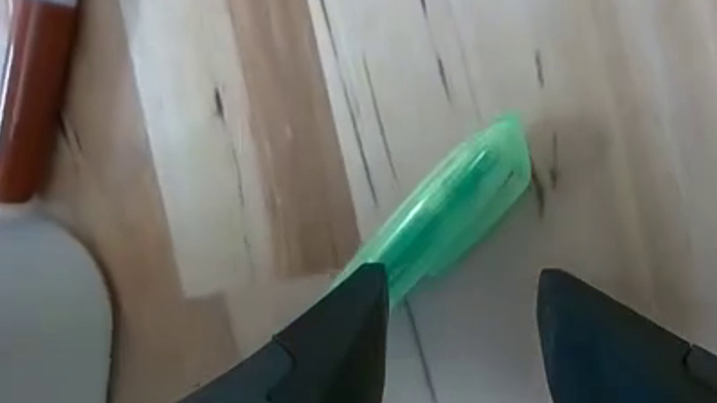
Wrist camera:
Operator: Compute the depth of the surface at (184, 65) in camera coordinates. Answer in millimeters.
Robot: 125 mm
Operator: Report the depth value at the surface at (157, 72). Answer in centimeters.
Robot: 12.7 cm
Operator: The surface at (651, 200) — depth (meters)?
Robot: 0.099 m
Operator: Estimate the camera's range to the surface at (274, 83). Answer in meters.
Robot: 0.119 m
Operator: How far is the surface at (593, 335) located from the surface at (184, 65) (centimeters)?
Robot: 9.5 cm
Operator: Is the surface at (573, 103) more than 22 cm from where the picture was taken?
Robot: No
